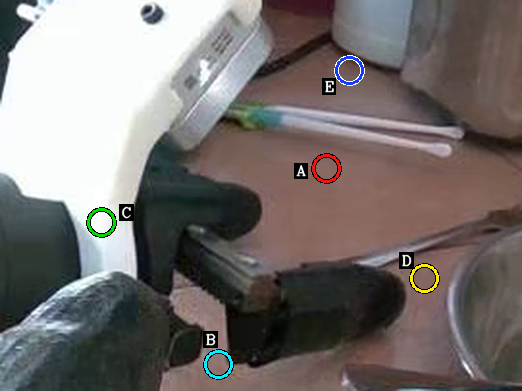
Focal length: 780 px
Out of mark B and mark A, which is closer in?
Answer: mark B
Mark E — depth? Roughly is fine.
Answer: 536 mm
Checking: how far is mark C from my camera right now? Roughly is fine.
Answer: 184 mm
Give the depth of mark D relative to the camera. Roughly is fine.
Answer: 306 mm
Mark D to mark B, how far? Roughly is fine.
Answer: 97 mm
